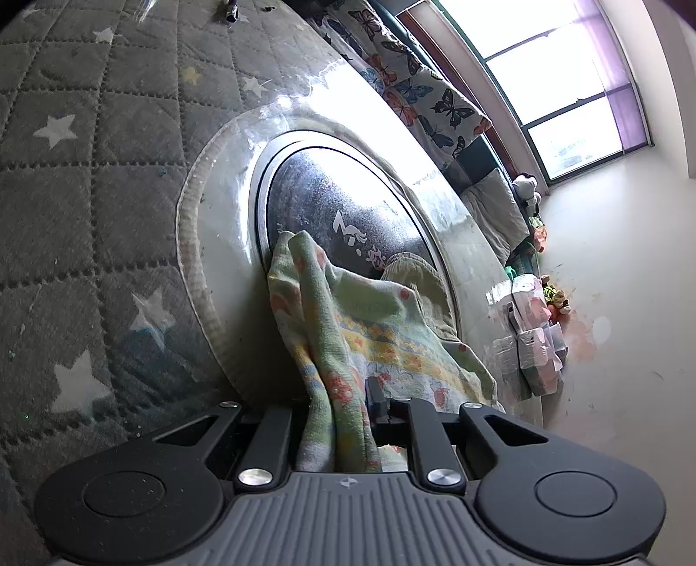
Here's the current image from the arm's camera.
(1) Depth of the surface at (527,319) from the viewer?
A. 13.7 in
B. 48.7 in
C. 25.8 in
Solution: C.
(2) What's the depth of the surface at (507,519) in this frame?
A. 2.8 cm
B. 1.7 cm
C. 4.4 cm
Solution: C.
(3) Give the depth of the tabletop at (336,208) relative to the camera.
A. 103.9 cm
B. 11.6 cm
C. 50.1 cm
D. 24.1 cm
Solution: D.
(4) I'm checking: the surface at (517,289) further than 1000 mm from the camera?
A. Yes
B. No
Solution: B.
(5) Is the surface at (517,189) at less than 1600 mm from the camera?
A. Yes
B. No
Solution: B.
